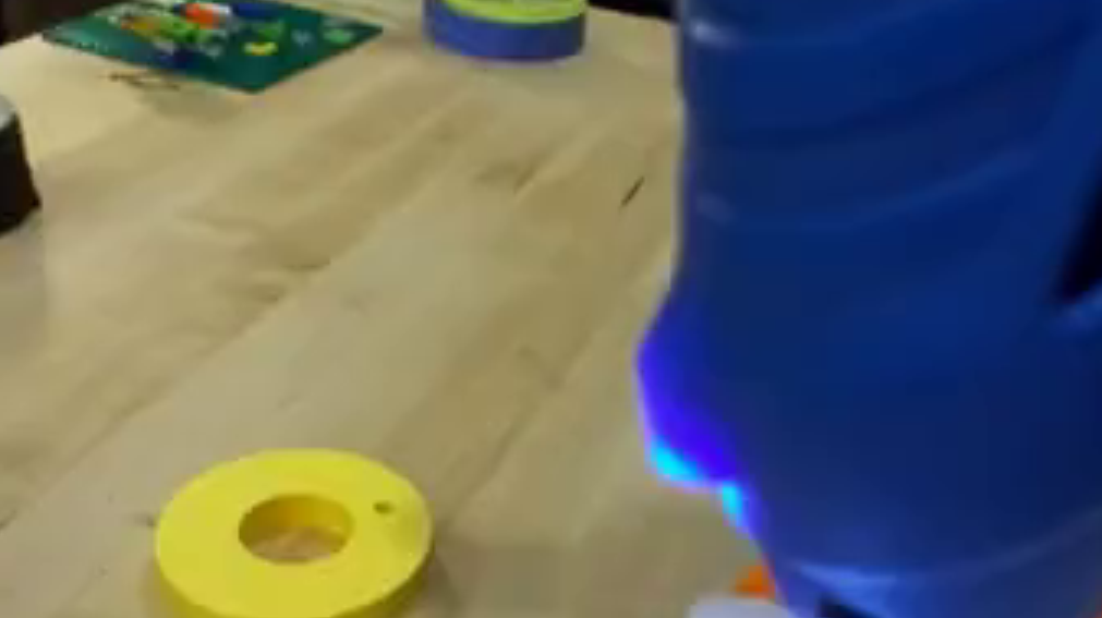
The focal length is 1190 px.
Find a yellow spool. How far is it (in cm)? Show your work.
Pixel: (256, 603)
Endpoints: (155, 554), (426, 554)
Span in pixels = 426 - 155 = 271 px
Physical span ≈ 8.5 cm
Distance from the camera = focal length · physical span / span in pixels = 1190 · 8.5 / 271 = 37.3 cm
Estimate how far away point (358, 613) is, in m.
0.373
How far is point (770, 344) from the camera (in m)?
0.111
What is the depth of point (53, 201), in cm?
60.1
